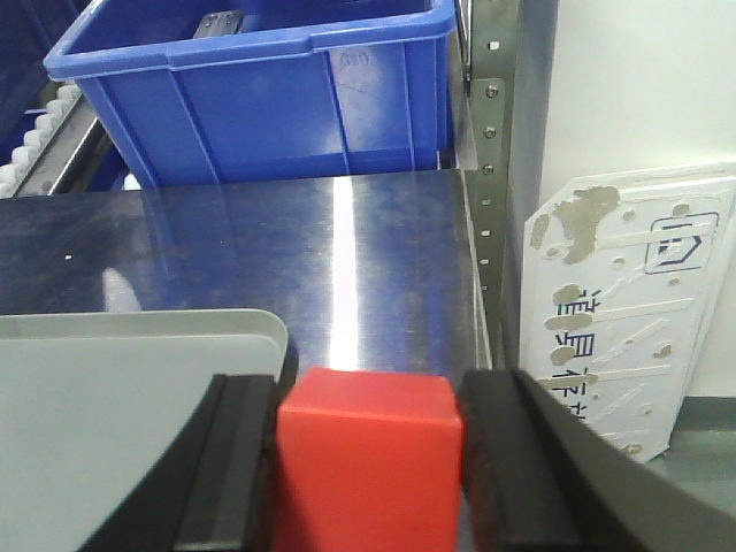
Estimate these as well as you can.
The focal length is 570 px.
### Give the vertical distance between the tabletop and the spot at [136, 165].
2.9 cm.

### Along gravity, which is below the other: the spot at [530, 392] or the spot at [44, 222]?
The spot at [44, 222].

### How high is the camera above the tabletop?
28.5 cm.

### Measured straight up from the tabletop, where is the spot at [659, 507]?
21.1 cm.

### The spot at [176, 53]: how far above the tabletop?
13.6 cm.

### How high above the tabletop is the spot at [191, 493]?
21.1 cm.

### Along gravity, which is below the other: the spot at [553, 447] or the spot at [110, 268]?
The spot at [110, 268].

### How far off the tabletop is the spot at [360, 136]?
3.7 cm.

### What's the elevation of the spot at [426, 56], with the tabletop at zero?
10.6 cm.

